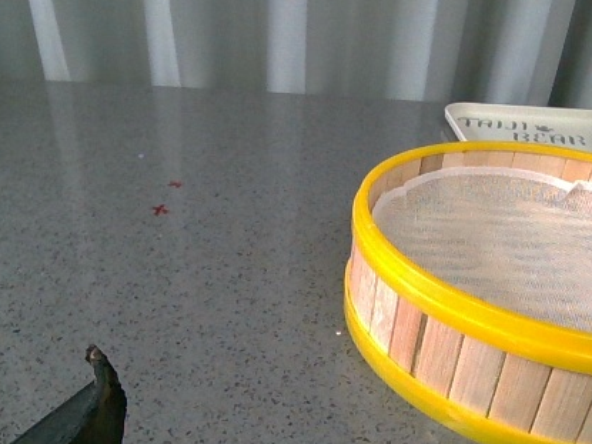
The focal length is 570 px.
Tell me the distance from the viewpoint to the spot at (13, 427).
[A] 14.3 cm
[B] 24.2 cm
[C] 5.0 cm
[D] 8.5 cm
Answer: B
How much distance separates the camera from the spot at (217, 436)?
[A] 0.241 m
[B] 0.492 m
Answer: A
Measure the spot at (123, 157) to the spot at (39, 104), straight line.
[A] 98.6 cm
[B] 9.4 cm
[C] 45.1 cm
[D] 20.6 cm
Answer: D
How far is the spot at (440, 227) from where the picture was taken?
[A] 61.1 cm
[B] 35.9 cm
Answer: B
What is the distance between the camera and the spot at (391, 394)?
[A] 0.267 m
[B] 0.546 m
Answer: A
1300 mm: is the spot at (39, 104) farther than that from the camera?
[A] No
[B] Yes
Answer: A
